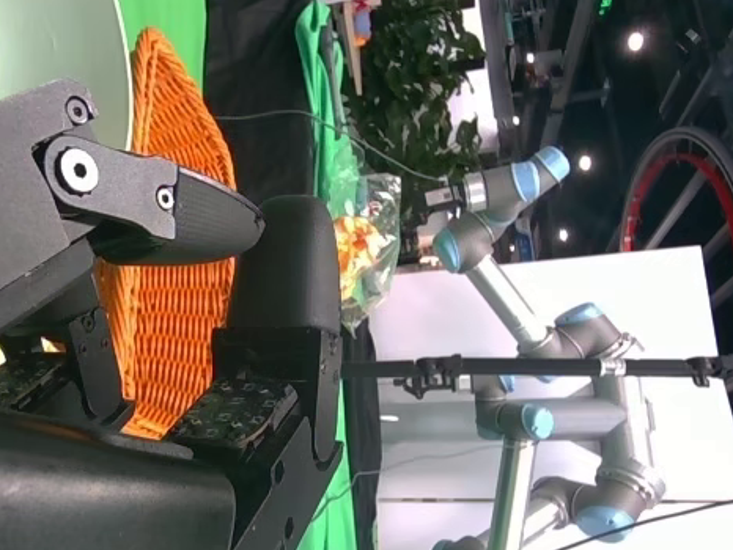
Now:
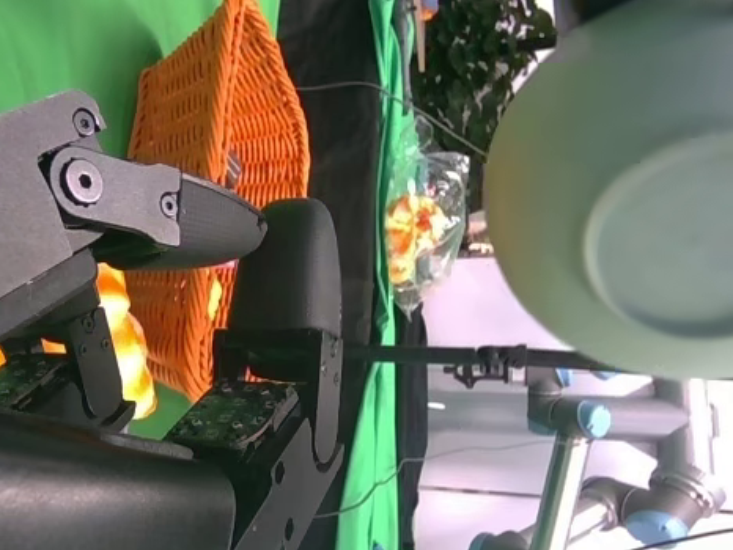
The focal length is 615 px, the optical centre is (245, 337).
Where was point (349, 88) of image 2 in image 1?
[282, 116]
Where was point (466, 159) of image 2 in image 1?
[397, 179]
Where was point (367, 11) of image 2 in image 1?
[294, 43]
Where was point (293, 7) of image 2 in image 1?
[223, 40]
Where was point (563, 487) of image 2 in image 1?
[514, 490]
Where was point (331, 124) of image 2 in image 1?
[266, 152]
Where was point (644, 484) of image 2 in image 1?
[590, 481]
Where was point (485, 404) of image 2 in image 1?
[435, 414]
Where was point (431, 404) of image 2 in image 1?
[384, 417]
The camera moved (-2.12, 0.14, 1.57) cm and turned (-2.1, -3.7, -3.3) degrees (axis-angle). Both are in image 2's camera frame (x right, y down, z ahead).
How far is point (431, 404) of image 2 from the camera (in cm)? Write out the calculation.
Match in image 1: (384, 417)
Lens distortion: small
Corrected for the turn = (384, 417) rotated by (2.1, 3.7, 3.3) degrees = (421, 404)
Disparity in x = 421 − 431 = -10 px
Pixels from centre = 421 − 245 = 176 px
Depth = (focal length × move right − pixels from centre × move ahead) / disparity = (615 × (-2.12) − 176 × 1.57) / (-10) = (-1303.8 − 276.32) / (-10) = -1580.12 / (-10) = 158.0 cm
